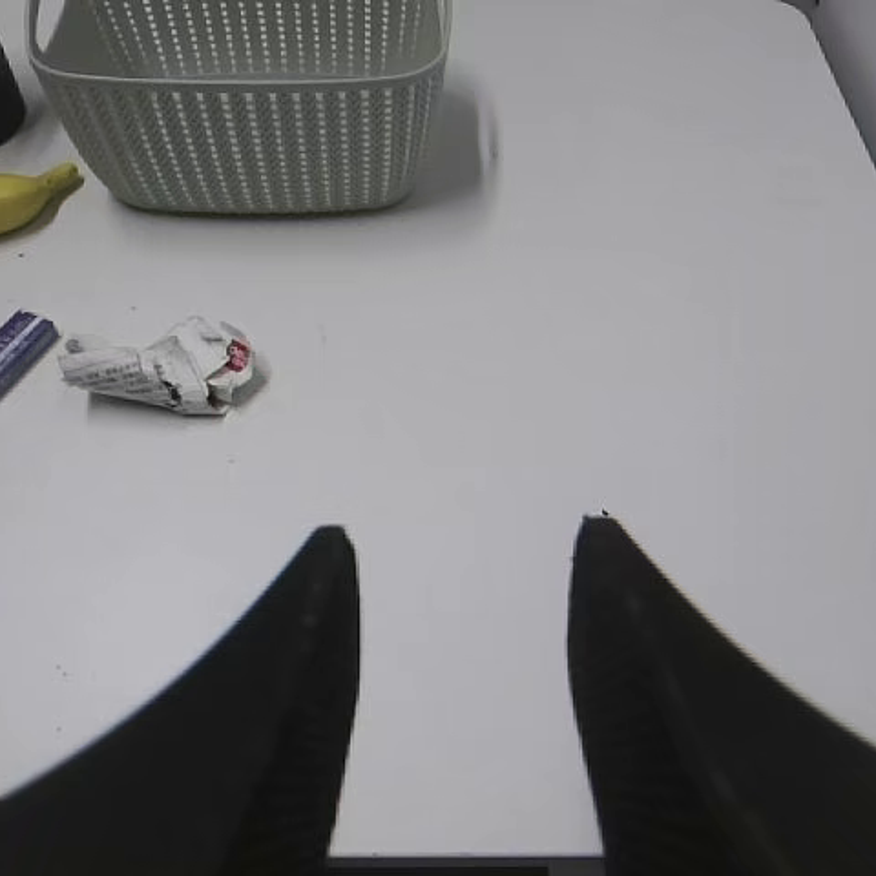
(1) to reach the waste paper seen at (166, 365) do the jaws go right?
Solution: no
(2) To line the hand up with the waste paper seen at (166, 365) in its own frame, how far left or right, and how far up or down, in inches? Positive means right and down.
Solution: (-5.1, 3.1)
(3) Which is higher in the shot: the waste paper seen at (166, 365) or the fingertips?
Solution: the waste paper seen at (166, 365)
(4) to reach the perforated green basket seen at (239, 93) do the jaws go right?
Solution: no
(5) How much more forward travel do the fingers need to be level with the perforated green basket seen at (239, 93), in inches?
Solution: 13.8
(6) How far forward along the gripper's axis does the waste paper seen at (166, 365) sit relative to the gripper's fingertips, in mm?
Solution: 279
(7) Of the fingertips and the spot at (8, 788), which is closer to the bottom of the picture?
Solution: the spot at (8, 788)
